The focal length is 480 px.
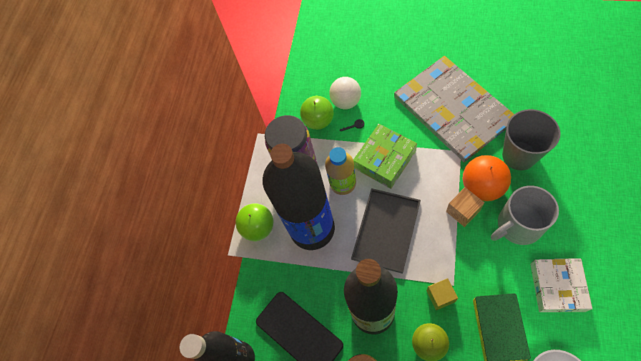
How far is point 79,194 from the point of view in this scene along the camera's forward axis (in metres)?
0.834

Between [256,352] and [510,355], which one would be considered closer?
[510,355]

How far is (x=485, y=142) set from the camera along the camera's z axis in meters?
0.938

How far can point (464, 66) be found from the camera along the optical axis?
103.7cm

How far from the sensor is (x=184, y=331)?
1.317m

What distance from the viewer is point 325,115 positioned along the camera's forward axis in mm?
966

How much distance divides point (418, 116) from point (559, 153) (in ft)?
0.917

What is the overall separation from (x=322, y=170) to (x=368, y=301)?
1.264ft

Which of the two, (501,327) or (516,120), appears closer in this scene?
(501,327)

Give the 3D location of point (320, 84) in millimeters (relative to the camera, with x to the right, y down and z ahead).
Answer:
(-1, -212, 1061)

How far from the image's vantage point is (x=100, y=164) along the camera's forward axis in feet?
2.901

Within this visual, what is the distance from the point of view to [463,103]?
980 mm

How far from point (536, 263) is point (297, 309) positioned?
42.3 cm

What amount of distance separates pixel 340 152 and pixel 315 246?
0.180 m

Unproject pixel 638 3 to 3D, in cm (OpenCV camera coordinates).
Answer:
(69.7, -38.7, 105.1)

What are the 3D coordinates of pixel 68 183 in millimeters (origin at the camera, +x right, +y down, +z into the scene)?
(-423, 4, 804)

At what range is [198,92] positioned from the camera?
1.258 m

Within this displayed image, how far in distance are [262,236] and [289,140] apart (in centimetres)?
18.9

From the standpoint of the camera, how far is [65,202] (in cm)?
80.2

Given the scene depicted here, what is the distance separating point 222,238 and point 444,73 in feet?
2.884
